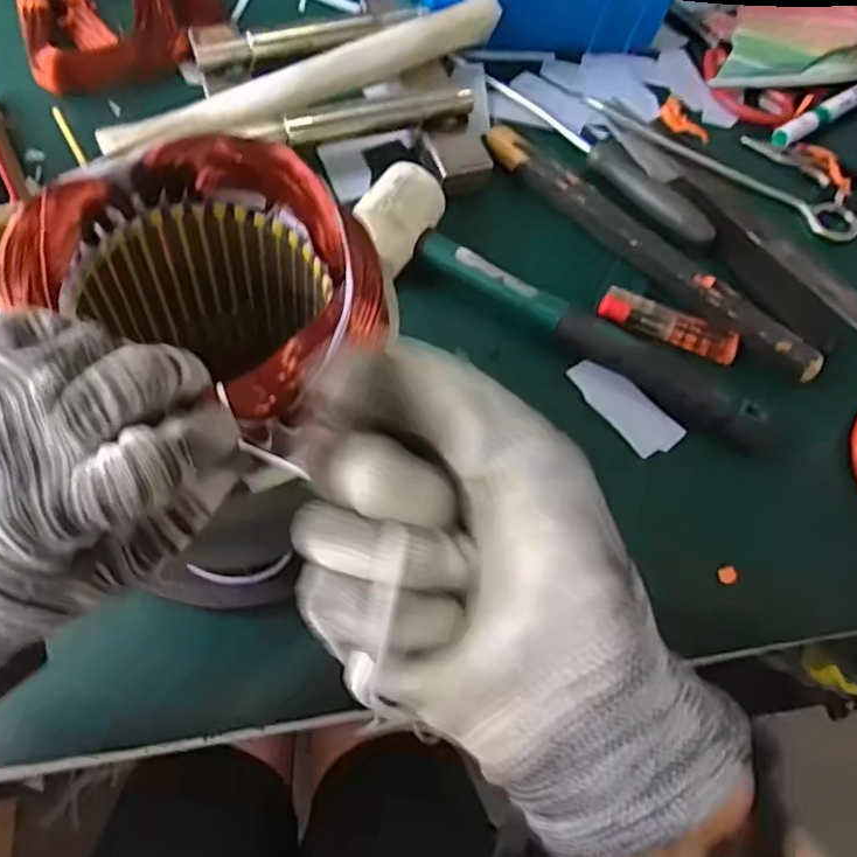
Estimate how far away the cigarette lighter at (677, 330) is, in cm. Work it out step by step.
Opposite edges: (600, 299), (738, 352)
Actual size ≈ 9.3 cm
Size in the image = √((738 - 600)² + (352 - 299)²) = 148 px
Focal length ≈ 680 px
Distance = focal length · actual size / size in the image = 680 · 9.3 / 148 = 42.7 cm
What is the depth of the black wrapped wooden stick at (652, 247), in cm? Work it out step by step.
Opposite edges: (485, 136), (817, 377)
Actual size ≈ 27.2 cm
Size in the image = √((817 - 485)² + (377 - 136)²) = 410 px
Distance = focal length · actual size / size in the image = 680 · 27.2 / 410 = 45.1 cm
